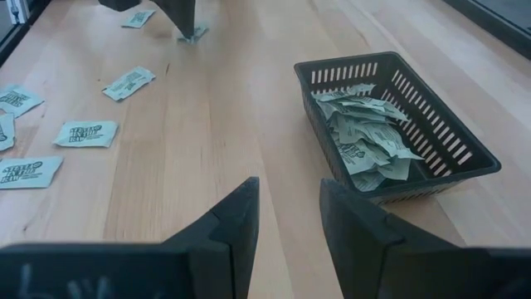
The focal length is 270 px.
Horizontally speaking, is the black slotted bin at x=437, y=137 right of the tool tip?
yes

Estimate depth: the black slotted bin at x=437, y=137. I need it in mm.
234

